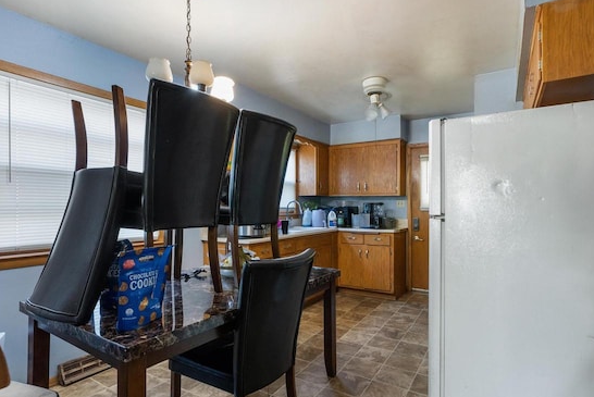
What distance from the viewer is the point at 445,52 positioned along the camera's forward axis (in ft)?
8.46

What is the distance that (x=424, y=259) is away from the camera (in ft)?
14.8

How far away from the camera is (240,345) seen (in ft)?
4.37

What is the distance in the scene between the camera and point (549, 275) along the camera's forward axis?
107cm

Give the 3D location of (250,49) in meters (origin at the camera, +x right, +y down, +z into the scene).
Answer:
(-0.36, -1.18, 2.64)

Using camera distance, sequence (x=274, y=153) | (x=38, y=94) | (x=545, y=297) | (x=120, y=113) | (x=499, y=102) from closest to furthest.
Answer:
(x=545, y=297) → (x=120, y=113) → (x=274, y=153) → (x=38, y=94) → (x=499, y=102)

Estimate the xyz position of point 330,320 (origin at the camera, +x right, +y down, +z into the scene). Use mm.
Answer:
(233, 837, 2230)

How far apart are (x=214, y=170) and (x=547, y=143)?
4.06 ft

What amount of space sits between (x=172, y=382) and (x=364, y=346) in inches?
65.6

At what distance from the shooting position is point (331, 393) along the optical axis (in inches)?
82.3

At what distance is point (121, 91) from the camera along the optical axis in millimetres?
1268

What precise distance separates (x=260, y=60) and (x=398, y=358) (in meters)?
2.71

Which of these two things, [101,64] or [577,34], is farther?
[101,64]

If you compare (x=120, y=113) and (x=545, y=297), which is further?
(x=120, y=113)

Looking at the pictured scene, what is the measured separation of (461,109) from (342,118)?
158 centimetres

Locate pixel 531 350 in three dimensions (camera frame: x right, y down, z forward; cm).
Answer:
(81, 53, 109)

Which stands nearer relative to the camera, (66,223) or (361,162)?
(66,223)

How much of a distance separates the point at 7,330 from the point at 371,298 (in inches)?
140

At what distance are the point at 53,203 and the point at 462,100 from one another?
13.3 feet

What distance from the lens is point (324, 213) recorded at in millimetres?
4858

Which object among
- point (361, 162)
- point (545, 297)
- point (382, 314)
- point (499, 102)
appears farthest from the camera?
point (361, 162)

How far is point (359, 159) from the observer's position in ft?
15.7

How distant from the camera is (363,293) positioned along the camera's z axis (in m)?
4.43
